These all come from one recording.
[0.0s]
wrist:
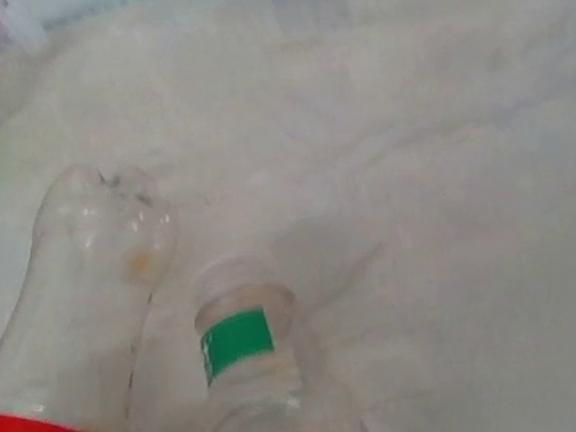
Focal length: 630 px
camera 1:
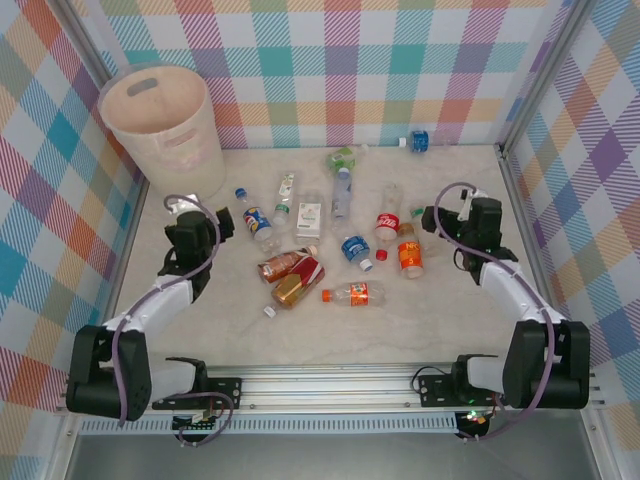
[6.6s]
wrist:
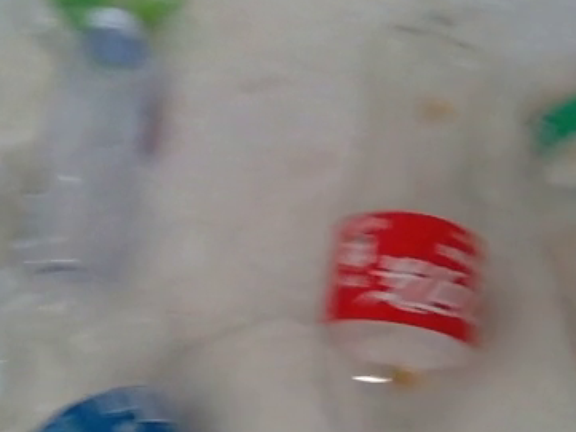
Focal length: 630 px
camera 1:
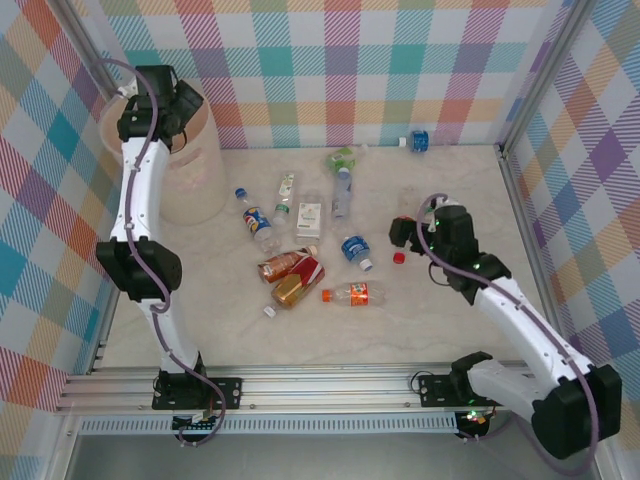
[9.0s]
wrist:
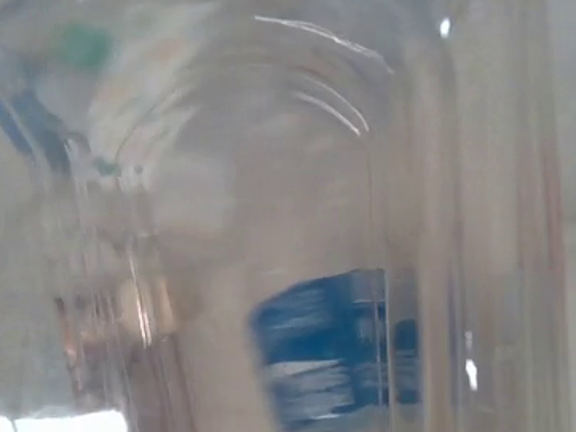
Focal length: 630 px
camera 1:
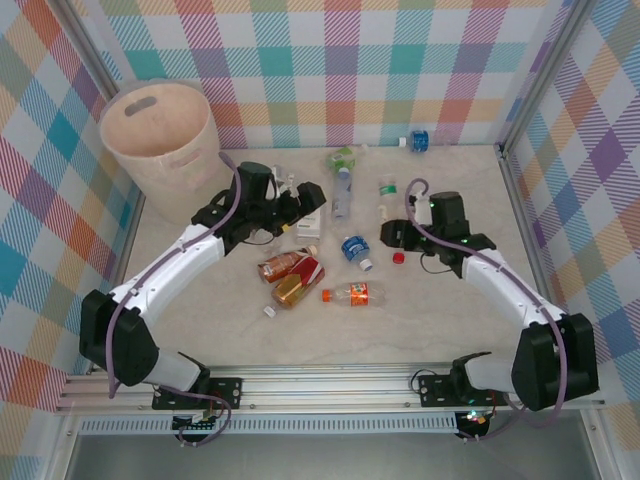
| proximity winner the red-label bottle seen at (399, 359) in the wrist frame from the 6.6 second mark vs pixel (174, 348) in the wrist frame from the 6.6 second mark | red-label bottle seen at (399, 359) in the wrist frame from the 6.6 second mark |
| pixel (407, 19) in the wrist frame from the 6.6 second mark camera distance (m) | 0.372 |
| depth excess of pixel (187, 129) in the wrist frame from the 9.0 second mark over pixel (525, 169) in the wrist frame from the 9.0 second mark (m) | 0.056 |
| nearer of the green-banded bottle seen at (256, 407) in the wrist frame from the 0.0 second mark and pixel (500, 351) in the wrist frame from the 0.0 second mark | green-banded bottle seen at (256, 407) in the wrist frame from the 0.0 second mark |
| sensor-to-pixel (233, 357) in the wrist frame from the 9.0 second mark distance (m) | 0.286 |
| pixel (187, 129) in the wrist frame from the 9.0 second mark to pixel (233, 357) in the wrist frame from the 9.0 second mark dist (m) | 0.113 |
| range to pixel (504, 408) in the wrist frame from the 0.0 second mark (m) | 0.225 |
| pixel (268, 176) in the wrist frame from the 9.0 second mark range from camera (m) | 0.298 |
